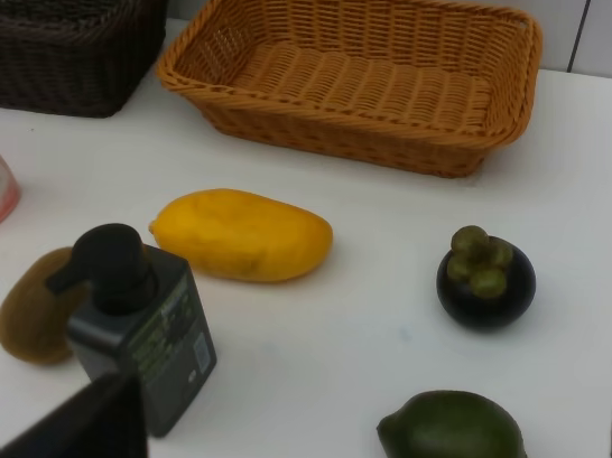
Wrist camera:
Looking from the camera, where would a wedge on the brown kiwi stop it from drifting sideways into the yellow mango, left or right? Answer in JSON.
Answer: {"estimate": "right"}
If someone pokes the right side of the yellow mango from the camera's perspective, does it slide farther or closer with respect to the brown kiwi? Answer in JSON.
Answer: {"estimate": "closer"}
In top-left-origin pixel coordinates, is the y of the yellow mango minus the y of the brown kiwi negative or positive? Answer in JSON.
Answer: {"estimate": "negative"}
